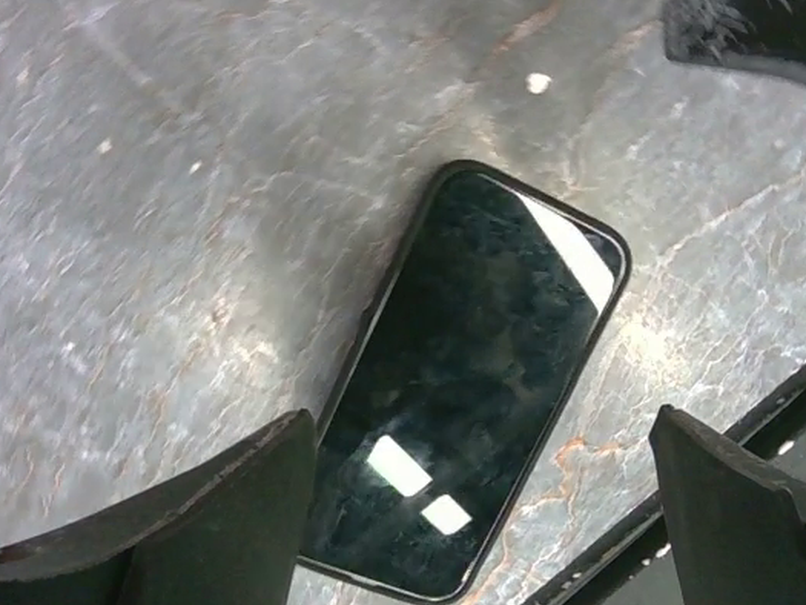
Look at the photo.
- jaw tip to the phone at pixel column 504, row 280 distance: 0.082 m.
